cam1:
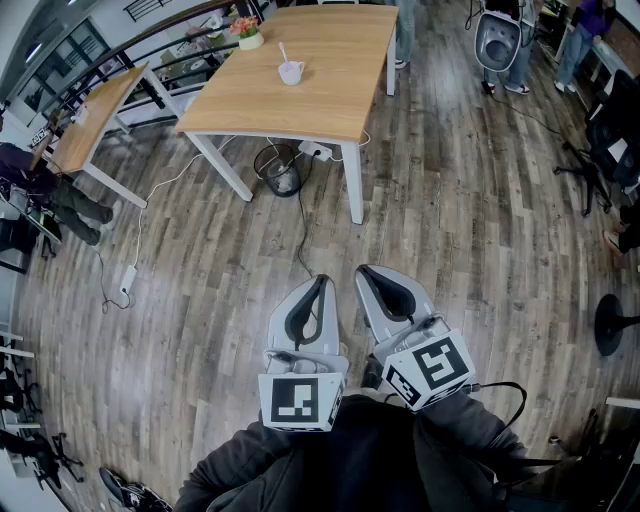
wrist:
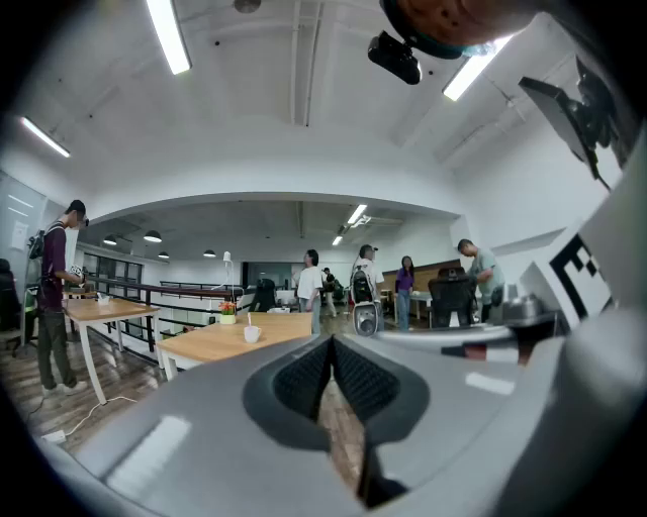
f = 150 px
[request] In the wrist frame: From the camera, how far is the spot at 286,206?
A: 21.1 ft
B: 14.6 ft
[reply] B
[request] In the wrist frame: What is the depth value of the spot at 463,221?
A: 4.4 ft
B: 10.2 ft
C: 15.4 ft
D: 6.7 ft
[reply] D
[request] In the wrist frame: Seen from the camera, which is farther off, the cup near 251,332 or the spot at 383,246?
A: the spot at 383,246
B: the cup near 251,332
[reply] A
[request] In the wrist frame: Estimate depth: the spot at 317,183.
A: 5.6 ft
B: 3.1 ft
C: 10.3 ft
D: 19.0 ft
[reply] A
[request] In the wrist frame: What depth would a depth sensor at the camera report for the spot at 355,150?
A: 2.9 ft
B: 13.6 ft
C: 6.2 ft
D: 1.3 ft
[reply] C
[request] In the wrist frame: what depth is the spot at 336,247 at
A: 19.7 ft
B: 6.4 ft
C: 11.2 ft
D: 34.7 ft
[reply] A
